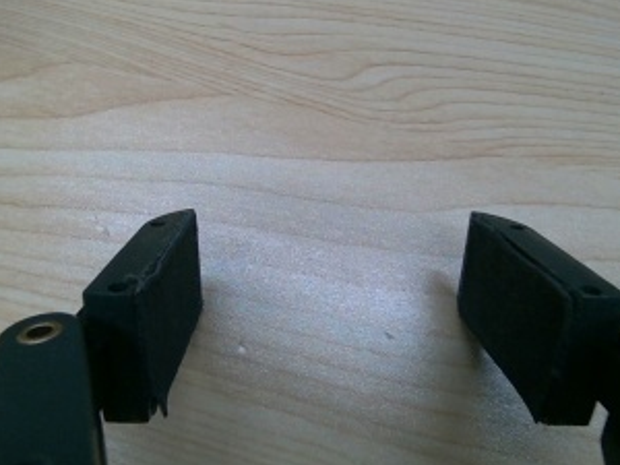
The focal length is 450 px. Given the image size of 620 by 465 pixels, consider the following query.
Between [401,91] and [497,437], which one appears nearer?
[497,437]

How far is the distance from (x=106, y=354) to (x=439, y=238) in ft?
0.274

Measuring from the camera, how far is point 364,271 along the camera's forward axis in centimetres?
11.0

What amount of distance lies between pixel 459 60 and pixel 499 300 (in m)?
0.094

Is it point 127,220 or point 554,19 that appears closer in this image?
point 127,220

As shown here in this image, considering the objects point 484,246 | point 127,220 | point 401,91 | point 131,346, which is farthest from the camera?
point 401,91

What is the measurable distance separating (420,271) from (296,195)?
0.123 ft

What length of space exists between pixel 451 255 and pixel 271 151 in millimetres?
56

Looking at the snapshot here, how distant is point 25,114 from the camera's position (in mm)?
131

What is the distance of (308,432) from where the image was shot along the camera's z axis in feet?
0.304

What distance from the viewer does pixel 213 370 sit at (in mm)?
98

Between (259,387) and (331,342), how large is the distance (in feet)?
0.062

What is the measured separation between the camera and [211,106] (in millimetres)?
135

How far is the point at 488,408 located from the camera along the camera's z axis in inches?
3.80

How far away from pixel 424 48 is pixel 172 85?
0.083 meters

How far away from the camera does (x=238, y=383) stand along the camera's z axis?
0.097 m

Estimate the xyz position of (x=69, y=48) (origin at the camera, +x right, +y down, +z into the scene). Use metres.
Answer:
(-0.080, -0.061, 0.145)

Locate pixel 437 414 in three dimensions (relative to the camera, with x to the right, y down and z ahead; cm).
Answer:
(2.7, 3.8, 9.5)

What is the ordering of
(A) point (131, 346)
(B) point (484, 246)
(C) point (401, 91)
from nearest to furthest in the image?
(A) point (131, 346), (B) point (484, 246), (C) point (401, 91)

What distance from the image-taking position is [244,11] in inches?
6.14

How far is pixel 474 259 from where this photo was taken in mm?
91

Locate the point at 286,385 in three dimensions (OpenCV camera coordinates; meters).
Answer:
(-0.005, 0.033, 0.097)

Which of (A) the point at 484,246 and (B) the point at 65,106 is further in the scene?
(B) the point at 65,106
